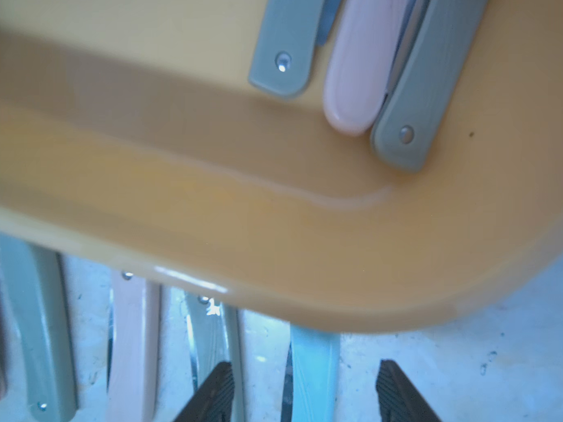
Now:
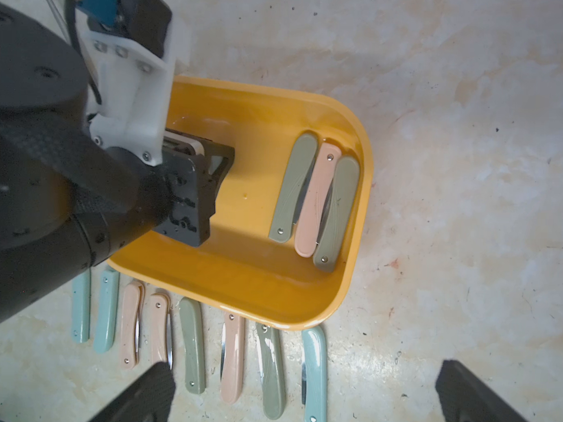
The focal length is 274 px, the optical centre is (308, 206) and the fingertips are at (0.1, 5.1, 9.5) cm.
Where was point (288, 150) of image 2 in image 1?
out of view
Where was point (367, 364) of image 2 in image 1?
[421, 373]
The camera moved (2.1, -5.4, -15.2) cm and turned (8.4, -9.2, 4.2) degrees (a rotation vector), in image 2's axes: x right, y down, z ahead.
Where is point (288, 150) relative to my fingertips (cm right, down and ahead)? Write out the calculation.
Same point in image 1: out of view, so can't triangulate
Depth ~ 26.2 cm
Right of the camera ~ -1.9 cm
Down from the camera ~ -4.9 cm
From the fingertips = (right, down, depth) - fingertips = (-1.9, -4.9, 26.2) - (0.1, 5.1, 9.5) = (-2.0, -10.0, 16.7) cm
Would the fingertips close on that exact spot? no
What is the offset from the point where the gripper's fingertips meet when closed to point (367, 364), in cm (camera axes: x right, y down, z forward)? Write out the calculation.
Same point in image 1: (421, 373)
Lens distortion: small
Without the rotation = (421, 373) rotated by (-8.4, 9.2, -4.2) degrees = (511, 442)
Parallax in x = 511 - 367 = 144 px
Pixels from centre = 511 - 308 = 203 px
Depth = (focal length * move right - pixels from centre * move ahead) / parallax = (274 * 2.1 - 203 * (-15.2)) / 144 = (575.4 - (-3085.6)) / 144 = 3661 / 144 = 25.4 cm
Right of the camera ~ 5.5 cm
Down from the camera ~ 13.6 cm
From the fingertips = (right, down, depth) - fingertips = (5.5, 13.6, 25.4) - (0.1, 5.1, 9.5) = (5.4, 8.5, 15.9) cm
Would the fingertips close on that exact spot? no
